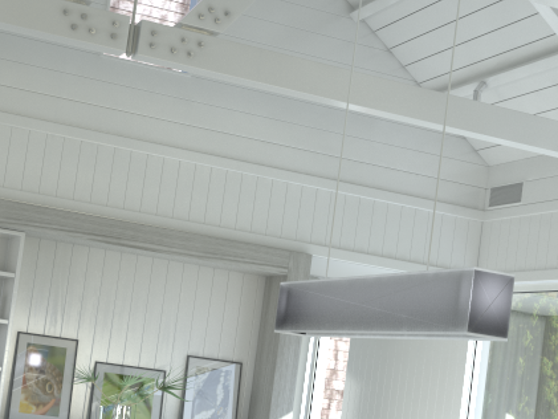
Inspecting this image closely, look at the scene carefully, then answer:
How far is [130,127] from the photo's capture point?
30.1ft

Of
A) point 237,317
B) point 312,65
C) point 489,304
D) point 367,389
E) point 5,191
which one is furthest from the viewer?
point 367,389

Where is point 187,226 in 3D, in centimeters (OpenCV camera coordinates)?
(-73, 13, 927)

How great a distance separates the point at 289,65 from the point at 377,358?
202 inches

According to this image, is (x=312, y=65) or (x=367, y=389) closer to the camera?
(x=312, y=65)

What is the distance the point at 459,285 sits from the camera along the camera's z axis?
195 inches

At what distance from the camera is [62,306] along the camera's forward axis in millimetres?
9153

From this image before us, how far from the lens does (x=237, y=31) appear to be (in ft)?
31.6

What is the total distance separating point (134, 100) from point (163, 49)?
2364 mm

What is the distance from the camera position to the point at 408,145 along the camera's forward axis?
10199 mm

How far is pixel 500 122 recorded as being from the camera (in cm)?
781

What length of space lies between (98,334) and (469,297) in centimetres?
497

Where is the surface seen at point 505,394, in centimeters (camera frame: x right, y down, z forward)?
(188, 154, 979)

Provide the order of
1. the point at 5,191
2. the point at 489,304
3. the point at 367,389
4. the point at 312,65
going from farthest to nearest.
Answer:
1. the point at 367,389
2. the point at 5,191
3. the point at 312,65
4. the point at 489,304

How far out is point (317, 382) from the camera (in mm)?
13068

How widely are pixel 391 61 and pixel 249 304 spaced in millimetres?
2402

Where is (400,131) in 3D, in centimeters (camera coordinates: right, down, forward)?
(103, -65, 1018)

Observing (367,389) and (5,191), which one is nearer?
(5,191)

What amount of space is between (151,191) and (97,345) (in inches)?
51.5

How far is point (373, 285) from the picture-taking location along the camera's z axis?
5.62 m

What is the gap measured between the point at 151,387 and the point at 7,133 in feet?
7.71

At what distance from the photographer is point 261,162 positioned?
9608mm

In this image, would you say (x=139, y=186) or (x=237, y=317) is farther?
(x=237, y=317)
